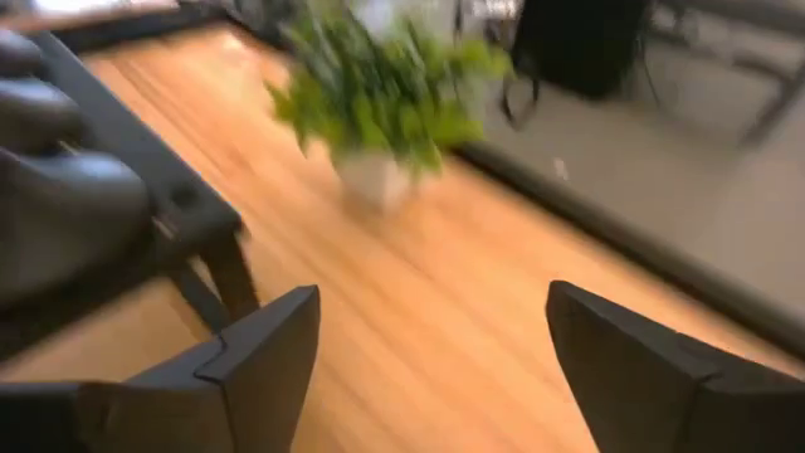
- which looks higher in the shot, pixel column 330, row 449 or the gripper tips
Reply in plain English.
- In the shot, the gripper tips appear higher than pixel column 330, row 449.
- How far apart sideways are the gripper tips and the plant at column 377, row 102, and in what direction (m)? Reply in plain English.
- About 0.026 m to the left, I think.
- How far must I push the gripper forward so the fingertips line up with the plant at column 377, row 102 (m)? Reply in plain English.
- Estimated 0.182 m.
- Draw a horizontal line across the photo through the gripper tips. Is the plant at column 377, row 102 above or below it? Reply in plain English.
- In the photo, the plant at column 377, row 102 is above the gripper tips.
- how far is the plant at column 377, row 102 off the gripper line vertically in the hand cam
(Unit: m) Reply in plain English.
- I'd say 0.040 m up.
